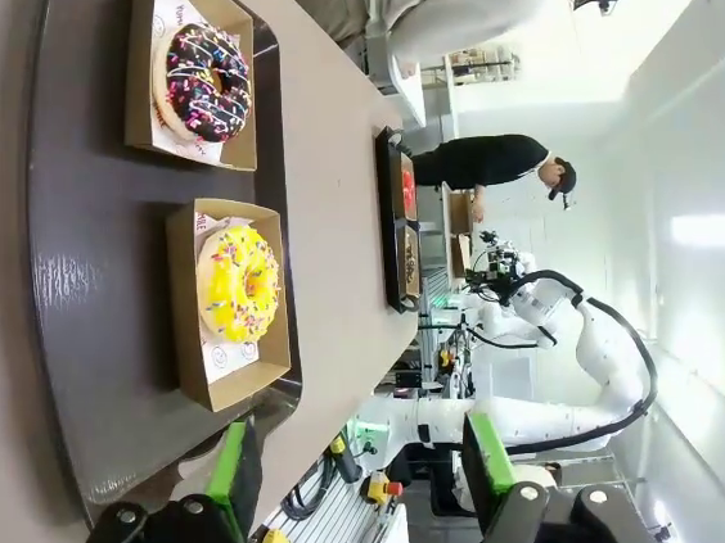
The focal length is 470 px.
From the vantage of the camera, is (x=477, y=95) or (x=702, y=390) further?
(x=477, y=95)

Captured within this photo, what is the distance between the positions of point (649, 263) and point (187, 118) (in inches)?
185.33

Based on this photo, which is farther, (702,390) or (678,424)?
(678,424)

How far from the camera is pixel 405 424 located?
1.128m

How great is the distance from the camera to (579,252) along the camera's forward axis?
4.245 meters

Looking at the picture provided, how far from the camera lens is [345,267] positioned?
0.728 m

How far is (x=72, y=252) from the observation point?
235 mm

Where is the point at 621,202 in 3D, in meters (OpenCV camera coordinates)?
(2.550, -0.701, 4.088)

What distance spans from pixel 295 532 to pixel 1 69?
0.830 meters

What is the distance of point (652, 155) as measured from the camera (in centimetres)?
364.4

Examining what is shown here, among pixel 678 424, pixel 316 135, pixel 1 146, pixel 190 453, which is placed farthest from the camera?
pixel 678 424

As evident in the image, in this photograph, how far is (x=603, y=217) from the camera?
13.653ft

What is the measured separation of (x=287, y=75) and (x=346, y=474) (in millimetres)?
837

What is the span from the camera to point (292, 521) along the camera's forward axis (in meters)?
0.757

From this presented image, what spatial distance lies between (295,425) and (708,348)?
3.423m

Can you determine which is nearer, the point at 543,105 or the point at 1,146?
the point at 1,146

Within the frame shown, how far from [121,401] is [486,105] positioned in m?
4.608

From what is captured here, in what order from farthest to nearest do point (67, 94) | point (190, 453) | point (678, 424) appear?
point (678, 424) > point (190, 453) > point (67, 94)

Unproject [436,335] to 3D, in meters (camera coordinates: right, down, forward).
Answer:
(0.451, 0.391, 2.802)

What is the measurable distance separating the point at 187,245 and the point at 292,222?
248mm

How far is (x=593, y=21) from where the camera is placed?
12.827 ft

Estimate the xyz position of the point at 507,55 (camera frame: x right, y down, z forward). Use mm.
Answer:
(1442, -2183, 4205)

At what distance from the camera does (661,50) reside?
121.40 inches
